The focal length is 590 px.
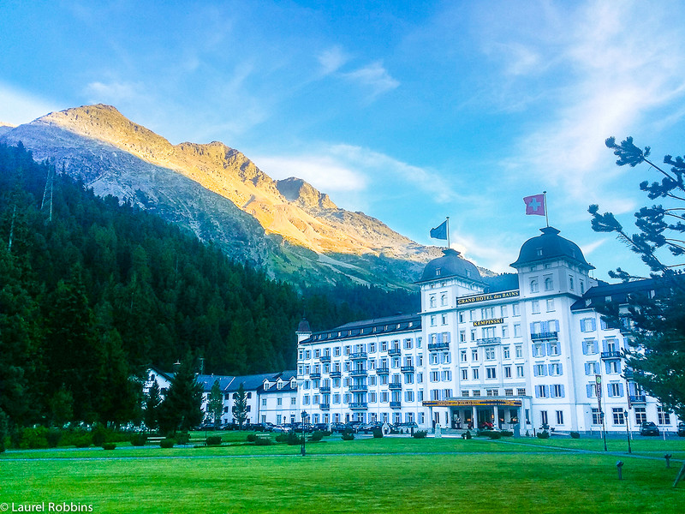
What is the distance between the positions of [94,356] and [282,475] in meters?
59.4

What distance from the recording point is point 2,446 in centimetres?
4091

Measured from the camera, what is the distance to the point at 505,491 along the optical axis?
19.4 meters

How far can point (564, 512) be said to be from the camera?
15.1 metres

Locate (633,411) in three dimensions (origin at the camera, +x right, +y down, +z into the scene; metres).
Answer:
(37.55, 19.96, 75.62)

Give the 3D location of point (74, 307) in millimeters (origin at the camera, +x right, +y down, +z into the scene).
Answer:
(-35017, 6667, 76625)

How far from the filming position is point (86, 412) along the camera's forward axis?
7550 centimetres

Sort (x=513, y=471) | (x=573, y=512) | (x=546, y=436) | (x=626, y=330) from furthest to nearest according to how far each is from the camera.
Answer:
(x=546, y=436) > (x=626, y=330) > (x=513, y=471) > (x=573, y=512)

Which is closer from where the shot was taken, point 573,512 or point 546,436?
point 573,512

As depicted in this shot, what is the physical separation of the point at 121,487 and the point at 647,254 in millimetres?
21513

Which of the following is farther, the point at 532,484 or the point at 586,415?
the point at 586,415

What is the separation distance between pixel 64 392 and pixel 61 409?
259 cm

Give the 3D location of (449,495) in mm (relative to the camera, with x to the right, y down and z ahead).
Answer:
(3367, 7471, 18344)

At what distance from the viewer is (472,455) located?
38906 millimetres

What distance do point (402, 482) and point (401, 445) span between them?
32.9 m

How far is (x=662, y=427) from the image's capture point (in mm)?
72188

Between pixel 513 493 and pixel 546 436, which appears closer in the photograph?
pixel 513 493

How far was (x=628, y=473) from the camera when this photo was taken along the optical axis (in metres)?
25.7

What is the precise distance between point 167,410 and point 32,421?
1520 cm

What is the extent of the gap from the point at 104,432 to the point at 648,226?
173 feet

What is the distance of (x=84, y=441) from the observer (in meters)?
55.2

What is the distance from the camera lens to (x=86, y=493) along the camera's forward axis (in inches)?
725

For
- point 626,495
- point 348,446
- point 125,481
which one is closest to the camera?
point 626,495
